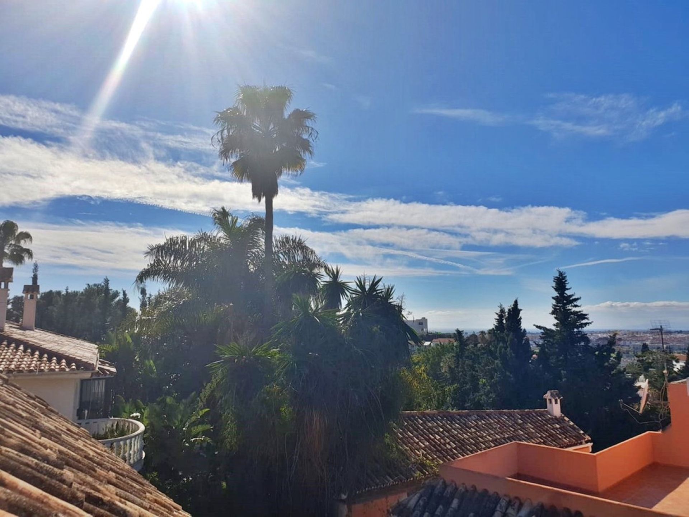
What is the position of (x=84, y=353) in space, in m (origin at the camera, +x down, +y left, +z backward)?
(2.77, 7.56, -13.37)

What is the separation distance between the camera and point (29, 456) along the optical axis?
2.41 meters

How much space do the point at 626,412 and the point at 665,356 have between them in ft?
42.2

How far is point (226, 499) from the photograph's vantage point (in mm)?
11172

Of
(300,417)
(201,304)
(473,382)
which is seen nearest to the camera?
(300,417)

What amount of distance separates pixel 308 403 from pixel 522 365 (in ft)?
82.8

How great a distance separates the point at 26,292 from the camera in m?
15.8

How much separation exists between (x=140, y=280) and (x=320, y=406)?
31.1 feet

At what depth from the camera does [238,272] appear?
15992 mm

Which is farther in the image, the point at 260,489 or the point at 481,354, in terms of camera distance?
the point at 481,354

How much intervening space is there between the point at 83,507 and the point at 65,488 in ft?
0.44

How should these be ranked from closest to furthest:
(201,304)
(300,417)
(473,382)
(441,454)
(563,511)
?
1. (563,511)
2. (300,417)
3. (441,454)
4. (201,304)
5. (473,382)

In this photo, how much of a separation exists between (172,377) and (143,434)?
21.0ft

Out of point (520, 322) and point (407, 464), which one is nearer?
point (407, 464)

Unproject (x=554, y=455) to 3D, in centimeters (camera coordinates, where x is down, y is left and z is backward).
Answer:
(463, -495, -1083)

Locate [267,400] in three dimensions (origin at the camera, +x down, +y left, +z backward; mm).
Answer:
(2872, 1569, -9336)

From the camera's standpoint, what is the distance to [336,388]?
369 inches

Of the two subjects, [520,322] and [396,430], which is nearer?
[396,430]

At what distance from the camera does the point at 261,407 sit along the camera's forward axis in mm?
9266

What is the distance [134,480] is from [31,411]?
3.68ft

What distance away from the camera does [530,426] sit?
15.1 metres

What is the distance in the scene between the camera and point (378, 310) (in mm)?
10297

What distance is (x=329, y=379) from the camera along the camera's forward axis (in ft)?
30.7
